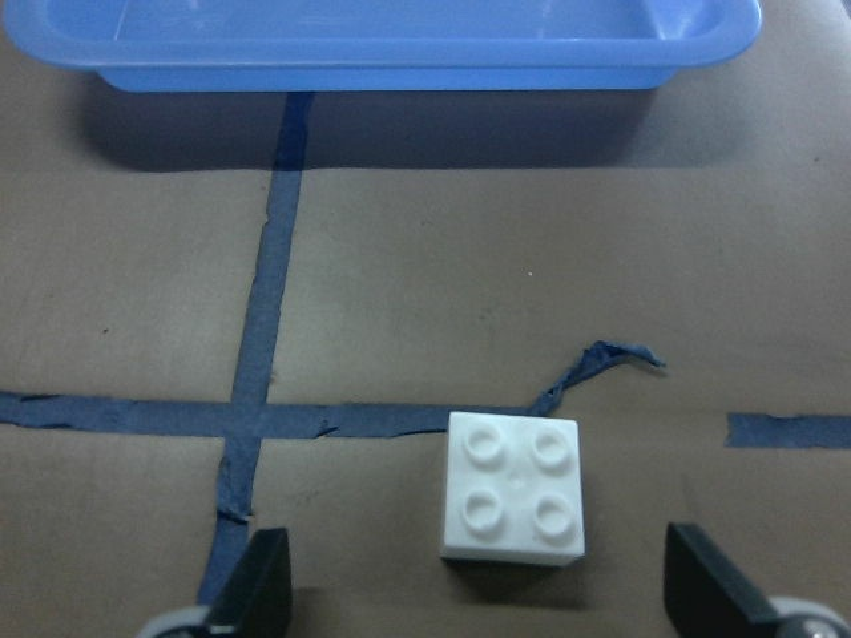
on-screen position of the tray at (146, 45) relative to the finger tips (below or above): above
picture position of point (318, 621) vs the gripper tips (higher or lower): lower
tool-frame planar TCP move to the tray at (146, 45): 103 mm left / 143 mm up
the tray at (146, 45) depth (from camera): 197 mm
